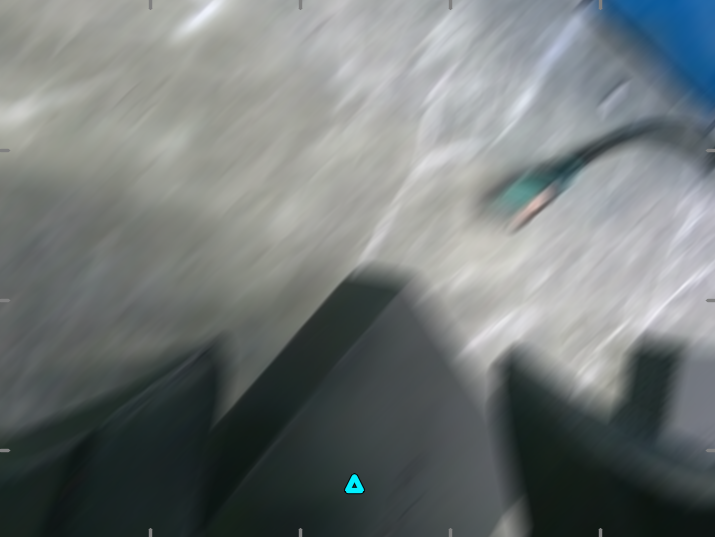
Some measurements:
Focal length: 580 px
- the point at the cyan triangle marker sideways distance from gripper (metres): left: 0.001
